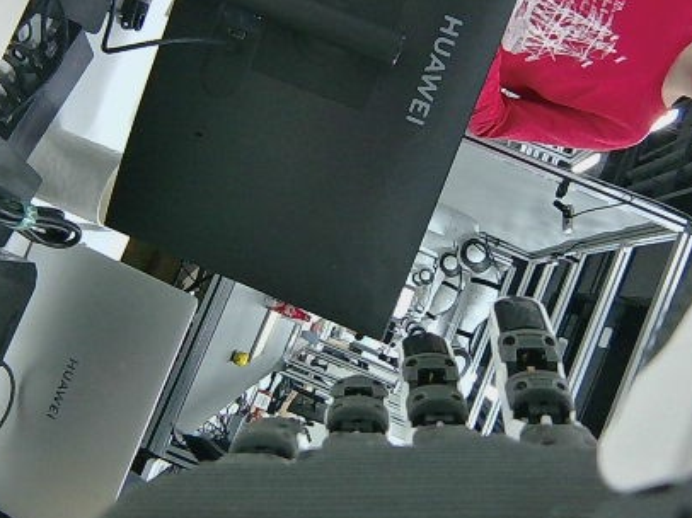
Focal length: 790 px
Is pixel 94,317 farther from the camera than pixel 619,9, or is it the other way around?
Pixel 619,9
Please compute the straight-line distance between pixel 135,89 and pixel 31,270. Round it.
31 cm
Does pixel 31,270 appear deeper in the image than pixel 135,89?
No
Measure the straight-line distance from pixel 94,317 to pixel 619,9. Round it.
112 cm
